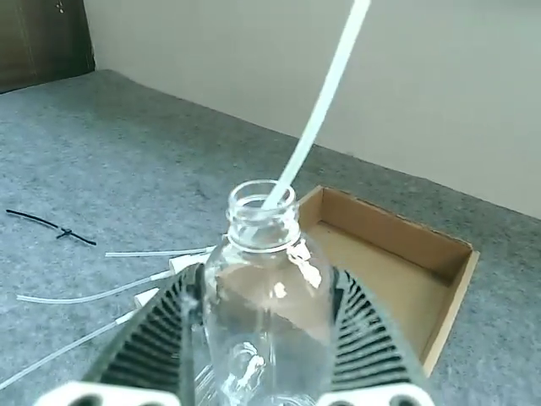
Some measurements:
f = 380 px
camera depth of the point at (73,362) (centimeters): 25.4
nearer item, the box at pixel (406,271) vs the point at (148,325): point at (148,325)
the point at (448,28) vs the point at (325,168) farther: point at (325,168)
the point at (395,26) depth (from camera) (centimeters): 41.9
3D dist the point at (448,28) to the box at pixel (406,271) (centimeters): 25.2
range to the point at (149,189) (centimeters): 42.0
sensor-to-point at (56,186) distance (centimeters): 41.2
